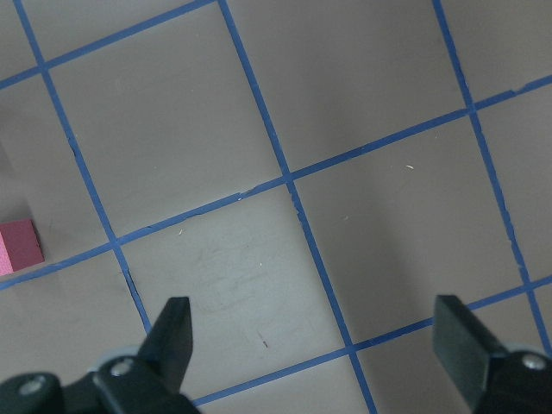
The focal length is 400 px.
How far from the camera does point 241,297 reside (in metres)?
0.507

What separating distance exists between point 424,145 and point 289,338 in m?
0.296

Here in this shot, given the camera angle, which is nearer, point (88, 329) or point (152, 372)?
point (152, 372)

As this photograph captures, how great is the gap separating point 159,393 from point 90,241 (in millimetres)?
476

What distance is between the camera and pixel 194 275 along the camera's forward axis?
1.668 feet

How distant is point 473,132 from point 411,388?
1.081 feet

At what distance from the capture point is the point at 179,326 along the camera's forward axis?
12.4 centimetres

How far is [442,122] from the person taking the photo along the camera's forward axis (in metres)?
0.497

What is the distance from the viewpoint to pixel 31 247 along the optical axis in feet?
1.650

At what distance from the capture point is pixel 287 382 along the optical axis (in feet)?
1.664

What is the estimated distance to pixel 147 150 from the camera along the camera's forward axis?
1.663 ft

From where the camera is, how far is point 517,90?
0.495 metres

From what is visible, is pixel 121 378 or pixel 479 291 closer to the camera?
pixel 121 378

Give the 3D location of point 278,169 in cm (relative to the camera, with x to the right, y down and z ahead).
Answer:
(0.0, -4.9, 50.3)

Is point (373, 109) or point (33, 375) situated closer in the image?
point (33, 375)

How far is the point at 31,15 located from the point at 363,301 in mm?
555

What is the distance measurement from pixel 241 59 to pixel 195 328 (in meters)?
0.343

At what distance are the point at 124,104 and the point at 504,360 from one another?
1.662ft

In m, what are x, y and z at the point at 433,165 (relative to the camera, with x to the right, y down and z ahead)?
(0.193, -0.054, 0.498)

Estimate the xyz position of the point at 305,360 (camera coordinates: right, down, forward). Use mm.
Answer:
(35, 193, 506)

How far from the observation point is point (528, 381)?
0.303ft
